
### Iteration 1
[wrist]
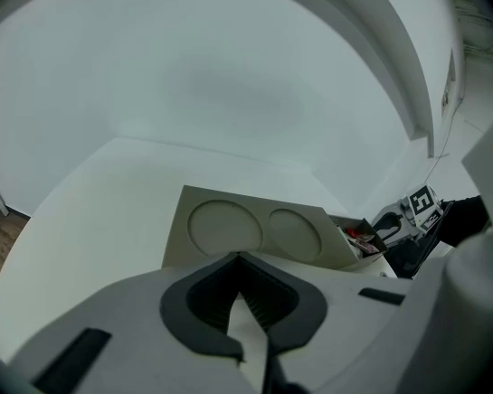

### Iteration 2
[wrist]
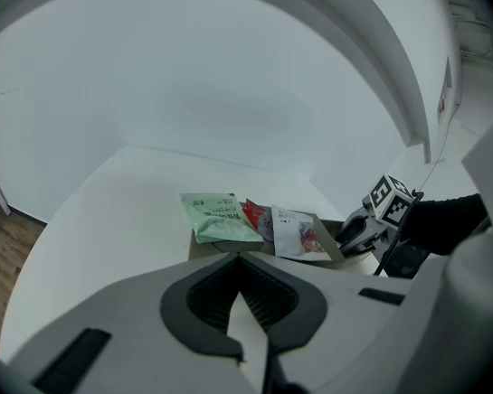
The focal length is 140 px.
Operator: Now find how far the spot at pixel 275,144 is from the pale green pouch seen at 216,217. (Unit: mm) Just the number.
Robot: 430
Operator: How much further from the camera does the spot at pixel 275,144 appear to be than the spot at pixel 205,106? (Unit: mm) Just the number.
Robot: 140
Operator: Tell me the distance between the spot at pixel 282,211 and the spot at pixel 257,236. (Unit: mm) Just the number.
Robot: 79
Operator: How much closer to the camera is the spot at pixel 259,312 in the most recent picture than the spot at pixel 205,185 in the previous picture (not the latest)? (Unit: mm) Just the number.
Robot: 205
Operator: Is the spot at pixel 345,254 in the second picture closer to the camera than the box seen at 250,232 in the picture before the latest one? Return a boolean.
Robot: false
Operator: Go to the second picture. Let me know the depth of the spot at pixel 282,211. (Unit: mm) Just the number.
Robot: 229
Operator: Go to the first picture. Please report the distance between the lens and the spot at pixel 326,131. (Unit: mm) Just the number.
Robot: 488
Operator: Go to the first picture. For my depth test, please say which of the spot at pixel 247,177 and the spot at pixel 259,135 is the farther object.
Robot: spot at pixel 259,135
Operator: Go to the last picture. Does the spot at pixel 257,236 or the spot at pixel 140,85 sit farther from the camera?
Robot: spot at pixel 140,85
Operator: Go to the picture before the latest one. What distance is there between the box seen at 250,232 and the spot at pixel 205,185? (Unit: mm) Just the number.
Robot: 174
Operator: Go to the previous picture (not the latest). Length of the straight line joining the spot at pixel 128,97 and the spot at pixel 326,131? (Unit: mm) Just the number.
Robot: 710
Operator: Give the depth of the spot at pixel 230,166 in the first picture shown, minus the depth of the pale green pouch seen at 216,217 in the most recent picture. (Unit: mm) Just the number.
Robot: 229
